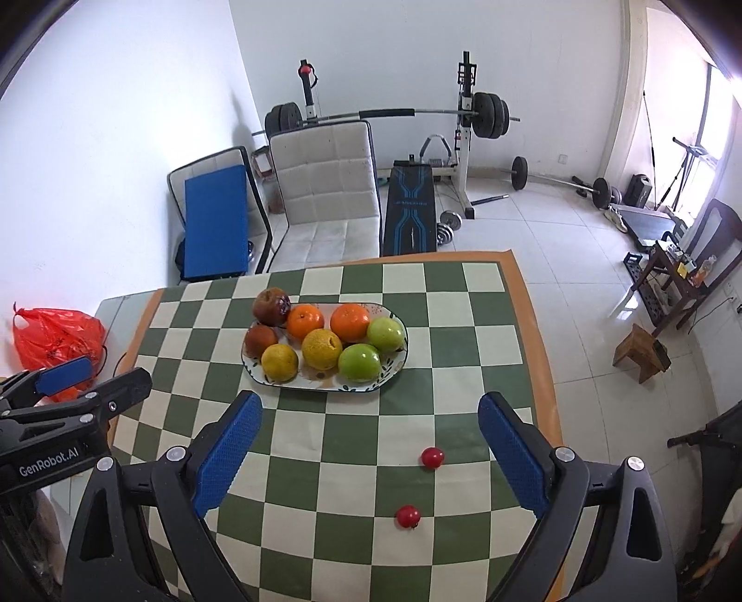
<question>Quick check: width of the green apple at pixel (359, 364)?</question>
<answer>about 0.06 meters</answer>
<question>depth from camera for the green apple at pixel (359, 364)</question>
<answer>about 0.40 meters</answer>
